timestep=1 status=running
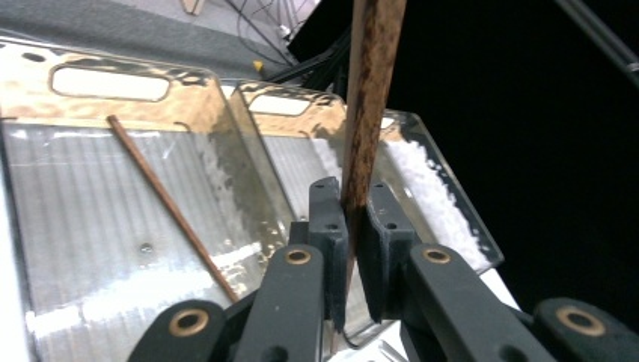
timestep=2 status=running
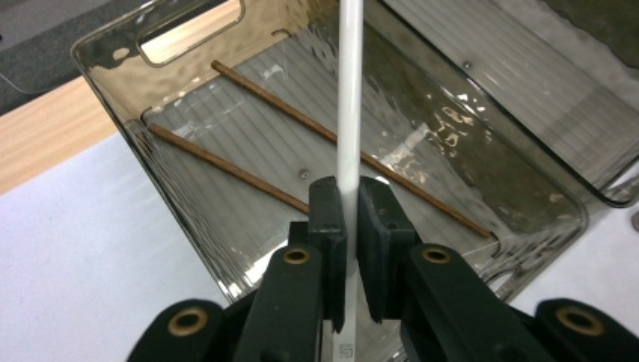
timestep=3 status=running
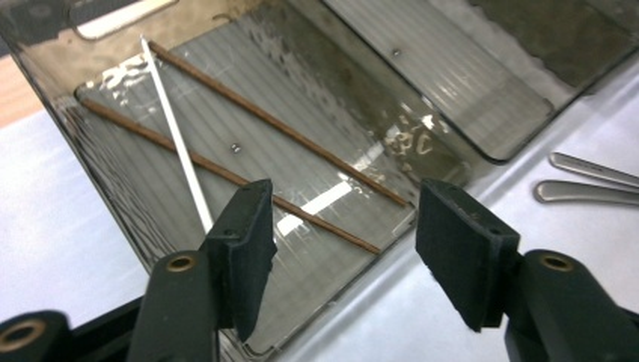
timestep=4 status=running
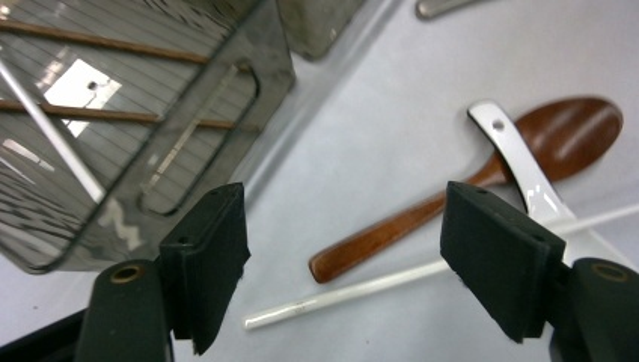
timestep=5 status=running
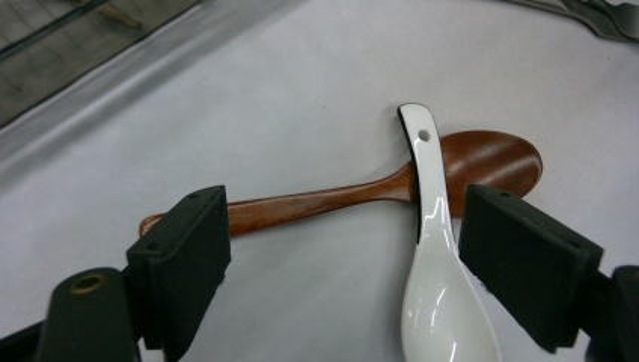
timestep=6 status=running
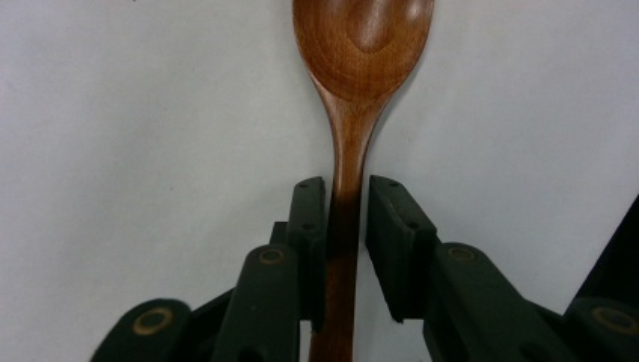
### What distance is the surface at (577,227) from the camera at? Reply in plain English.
4.4 in from the camera.

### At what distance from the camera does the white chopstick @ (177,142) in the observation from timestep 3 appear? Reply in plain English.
The depth is 9.5 in.

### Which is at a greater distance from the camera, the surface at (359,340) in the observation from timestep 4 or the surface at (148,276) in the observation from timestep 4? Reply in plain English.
I'd go with the surface at (359,340) in the observation from timestep 4.

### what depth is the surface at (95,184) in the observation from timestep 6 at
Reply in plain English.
Depth: 4.3 in.

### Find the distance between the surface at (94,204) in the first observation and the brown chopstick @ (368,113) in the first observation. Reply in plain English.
Around 10.2 in.

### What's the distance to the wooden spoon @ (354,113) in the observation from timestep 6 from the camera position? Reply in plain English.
3.5 in, roughly.

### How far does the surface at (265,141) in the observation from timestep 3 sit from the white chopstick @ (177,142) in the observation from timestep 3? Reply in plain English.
2.6 in

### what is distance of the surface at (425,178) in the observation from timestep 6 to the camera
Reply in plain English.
The depth is 4.3 in.

